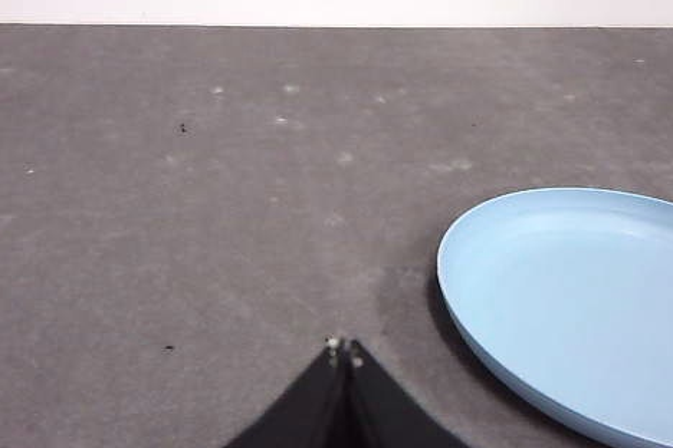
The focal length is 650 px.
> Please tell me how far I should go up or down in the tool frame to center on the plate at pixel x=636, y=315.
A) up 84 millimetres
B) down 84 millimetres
B) down 84 millimetres
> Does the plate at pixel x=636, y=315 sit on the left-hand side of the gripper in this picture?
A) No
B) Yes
A) No
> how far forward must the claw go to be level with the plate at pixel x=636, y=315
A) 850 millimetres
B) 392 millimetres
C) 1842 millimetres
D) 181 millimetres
D) 181 millimetres
